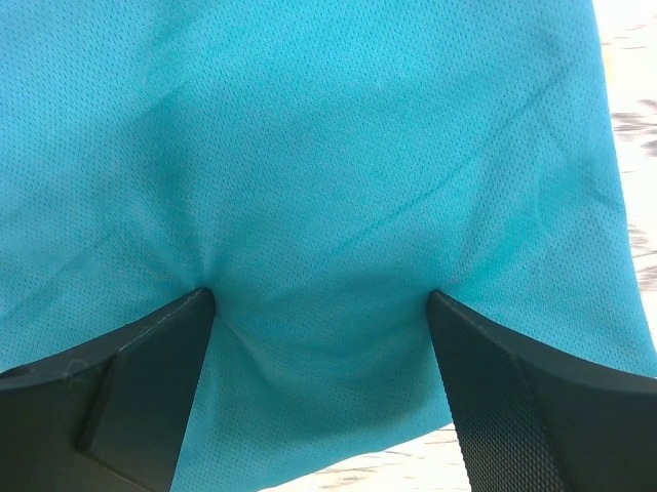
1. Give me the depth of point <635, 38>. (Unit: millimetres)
128 mm
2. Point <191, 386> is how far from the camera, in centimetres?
12.8 cm
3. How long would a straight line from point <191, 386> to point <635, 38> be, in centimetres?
18.1 cm
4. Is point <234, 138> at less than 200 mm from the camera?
Yep
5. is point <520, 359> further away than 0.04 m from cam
Yep
